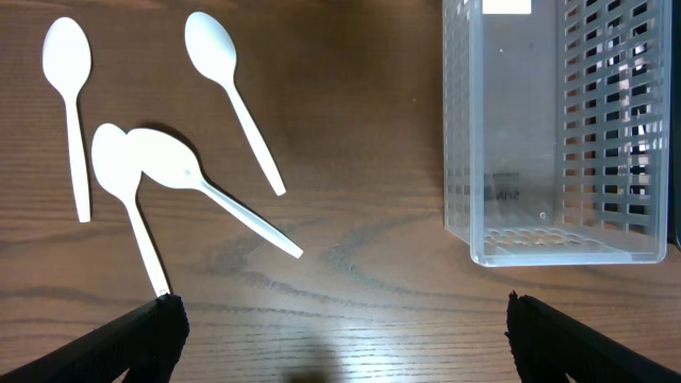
How distant is the white spoon @ (67, 59) from the gripper fingertips?
=> 324 millimeters.
